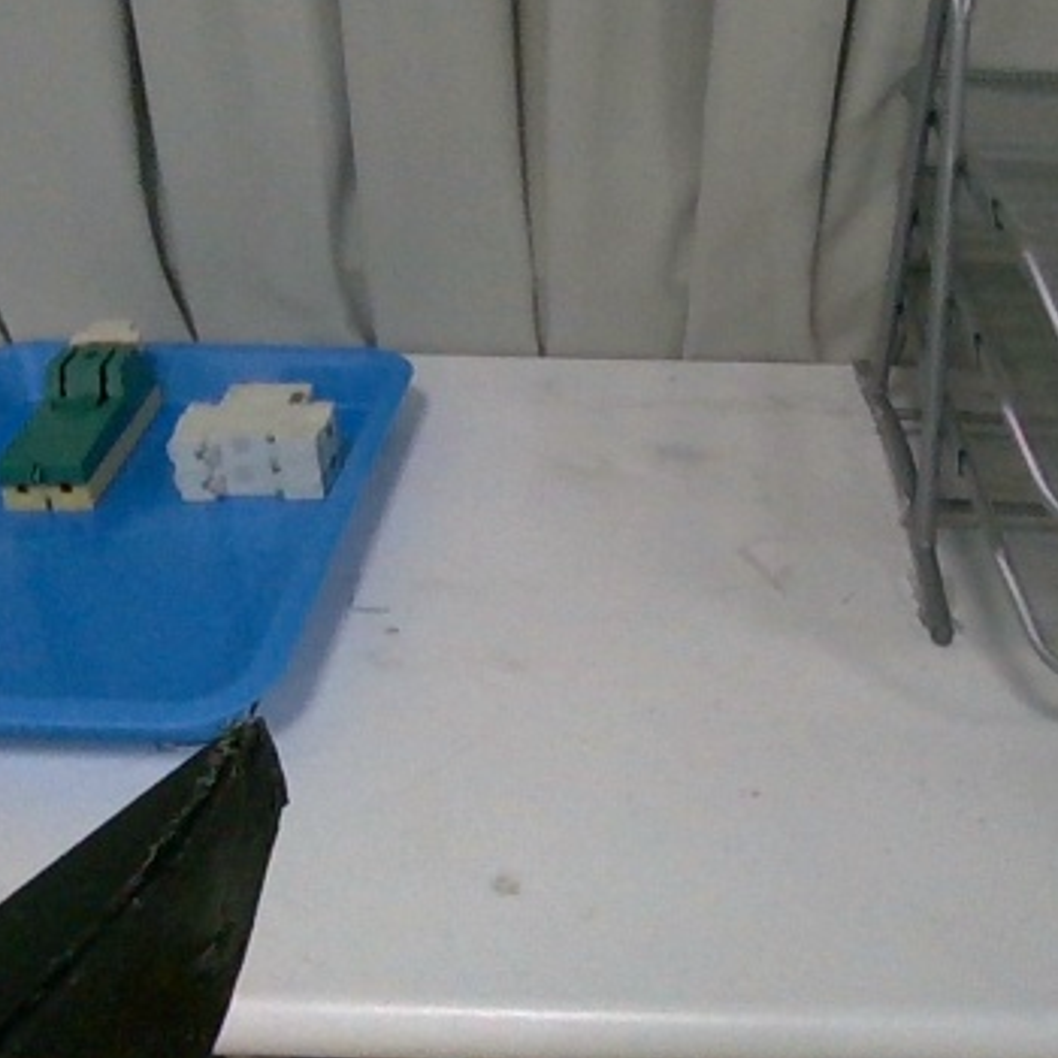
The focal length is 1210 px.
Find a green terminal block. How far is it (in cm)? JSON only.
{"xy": [92, 415], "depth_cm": 62.2}
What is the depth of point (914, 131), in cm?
59.2
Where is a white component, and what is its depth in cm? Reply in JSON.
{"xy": [261, 439], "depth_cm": 59.0}
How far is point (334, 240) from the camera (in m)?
0.71
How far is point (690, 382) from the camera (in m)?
0.74
